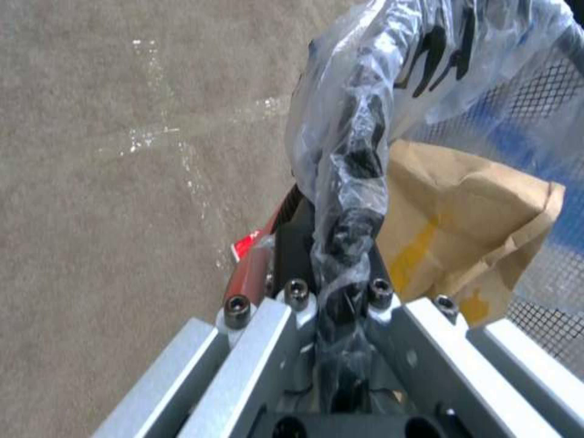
Measured in 3D, the distance from point <76, 89> to the paper bag at <468, 225> is 65 centimeters.
Judging by eye, point <50, 80> is 53 centimeters from the camera.
As for the paper bag at <468, 225> and point <434, 30>, the farther away is the paper bag at <468, 225>.
The distance between the lens and point <515, 41> is 12 centimeters.
The direct distance between point <50, 80> and point <434, 30> works out to 65 centimeters.
Measured from the camera, point <194, 249> is 53 centimeters away.
